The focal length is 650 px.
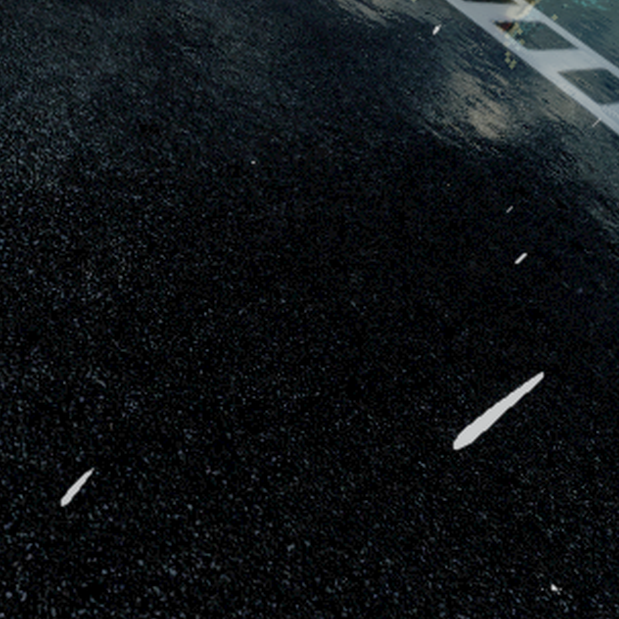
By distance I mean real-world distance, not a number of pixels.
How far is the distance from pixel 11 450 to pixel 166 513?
0.77 meters

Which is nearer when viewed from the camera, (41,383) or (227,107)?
(41,383)

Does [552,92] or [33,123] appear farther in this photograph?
[552,92]

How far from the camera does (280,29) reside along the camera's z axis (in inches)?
283

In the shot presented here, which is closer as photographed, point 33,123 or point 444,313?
point 33,123

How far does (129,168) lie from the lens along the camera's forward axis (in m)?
4.50

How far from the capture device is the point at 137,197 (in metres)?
4.35

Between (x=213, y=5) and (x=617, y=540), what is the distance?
20.0ft

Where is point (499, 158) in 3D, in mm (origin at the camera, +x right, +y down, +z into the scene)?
(1987, -1646, 7335)

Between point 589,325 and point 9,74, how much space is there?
507 cm

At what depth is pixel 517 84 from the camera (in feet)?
30.3

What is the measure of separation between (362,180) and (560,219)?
2359mm

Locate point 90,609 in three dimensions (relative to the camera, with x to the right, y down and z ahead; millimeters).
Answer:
(-903, 1221, 2612)

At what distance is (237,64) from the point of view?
6230mm

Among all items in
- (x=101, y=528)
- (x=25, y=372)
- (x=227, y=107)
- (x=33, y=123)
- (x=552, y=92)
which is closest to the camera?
(x=101, y=528)

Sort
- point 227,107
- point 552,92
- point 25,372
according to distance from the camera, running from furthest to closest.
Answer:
point 552,92 → point 227,107 → point 25,372

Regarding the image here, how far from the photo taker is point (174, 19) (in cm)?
629

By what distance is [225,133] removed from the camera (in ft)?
17.5

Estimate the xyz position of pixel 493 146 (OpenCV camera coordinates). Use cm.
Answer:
(197, -182, 749)

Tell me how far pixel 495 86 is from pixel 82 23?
18.0ft

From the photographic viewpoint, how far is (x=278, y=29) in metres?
7.17

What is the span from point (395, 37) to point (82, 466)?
7282 millimetres

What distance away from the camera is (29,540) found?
2.66 meters
